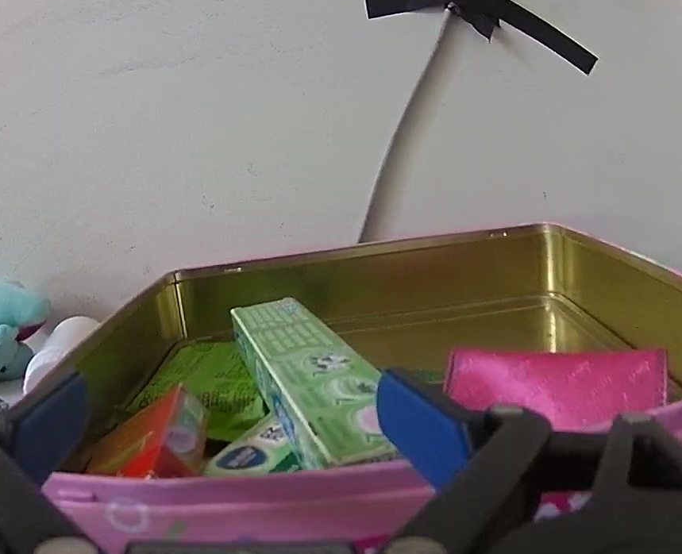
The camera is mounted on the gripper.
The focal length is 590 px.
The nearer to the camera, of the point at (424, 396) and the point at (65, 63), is the point at (424, 396).
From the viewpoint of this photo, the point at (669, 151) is 47.2 cm away.
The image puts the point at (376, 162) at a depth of 46.2 cm.
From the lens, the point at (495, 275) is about 45.3 cm away.
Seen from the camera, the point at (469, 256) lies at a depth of 44.8 cm.
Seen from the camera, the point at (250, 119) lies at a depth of 44.9 cm.
